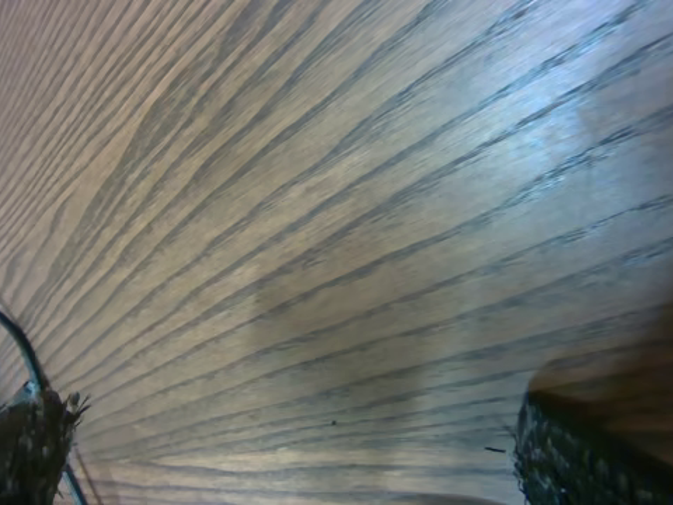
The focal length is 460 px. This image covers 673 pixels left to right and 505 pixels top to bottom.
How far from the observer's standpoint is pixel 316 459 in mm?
139

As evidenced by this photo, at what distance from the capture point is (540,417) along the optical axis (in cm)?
9.1

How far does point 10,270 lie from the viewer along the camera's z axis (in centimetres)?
23.6

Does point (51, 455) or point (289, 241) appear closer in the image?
point (51, 455)

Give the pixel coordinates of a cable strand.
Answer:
(27, 349)

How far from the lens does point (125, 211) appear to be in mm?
164

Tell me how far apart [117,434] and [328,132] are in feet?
0.60

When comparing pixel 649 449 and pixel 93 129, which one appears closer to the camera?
pixel 649 449

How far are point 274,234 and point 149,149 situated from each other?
58 millimetres

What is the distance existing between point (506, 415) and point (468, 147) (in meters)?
0.06

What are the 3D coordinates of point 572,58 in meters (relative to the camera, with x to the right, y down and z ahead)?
(0.041, -0.034, 0.081)

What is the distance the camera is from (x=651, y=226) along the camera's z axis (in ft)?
0.27

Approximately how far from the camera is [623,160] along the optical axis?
0.08m

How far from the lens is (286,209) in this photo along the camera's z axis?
0.403ft

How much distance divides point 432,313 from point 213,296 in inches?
2.94

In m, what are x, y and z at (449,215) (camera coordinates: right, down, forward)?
(0.024, -0.008, 0.100)

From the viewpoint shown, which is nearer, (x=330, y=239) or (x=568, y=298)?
(x=568, y=298)

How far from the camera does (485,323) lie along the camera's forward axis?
10.1 centimetres
